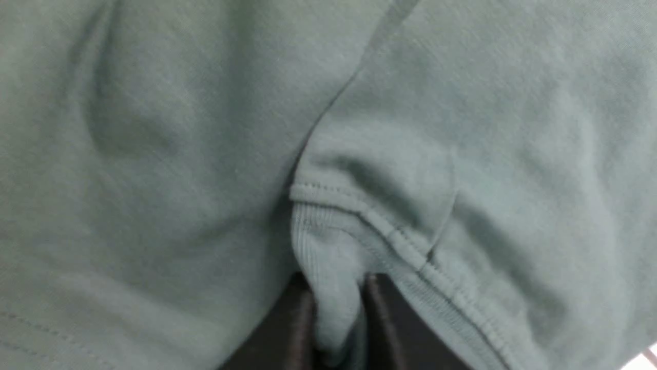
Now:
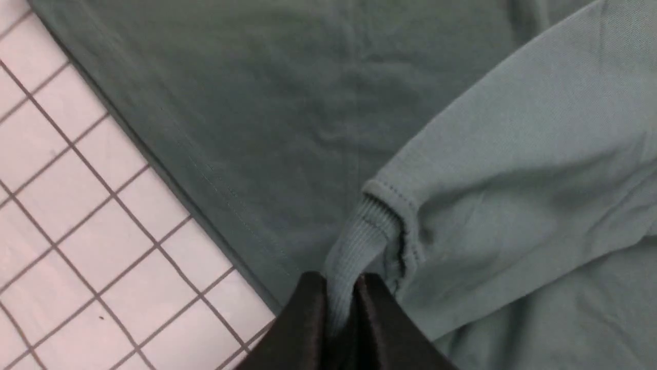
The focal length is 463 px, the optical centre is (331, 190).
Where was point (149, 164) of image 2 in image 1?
out of view
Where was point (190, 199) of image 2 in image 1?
out of view
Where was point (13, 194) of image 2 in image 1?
out of view
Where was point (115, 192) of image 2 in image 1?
out of view
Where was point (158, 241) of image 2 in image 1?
out of view
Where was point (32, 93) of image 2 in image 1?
out of view
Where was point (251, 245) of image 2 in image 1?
out of view
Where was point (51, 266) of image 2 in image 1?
out of view
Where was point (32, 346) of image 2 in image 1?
out of view
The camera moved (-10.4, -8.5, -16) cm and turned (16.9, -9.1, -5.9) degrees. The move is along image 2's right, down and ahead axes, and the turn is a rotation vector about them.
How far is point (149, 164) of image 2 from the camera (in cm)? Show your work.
Same point in image 1: out of view, so can't triangulate
Estimated depth ~ 28.0 cm
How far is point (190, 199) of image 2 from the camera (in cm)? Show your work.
Same point in image 1: out of view, so can't triangulate
Estimated depth ~ 27.8 cm
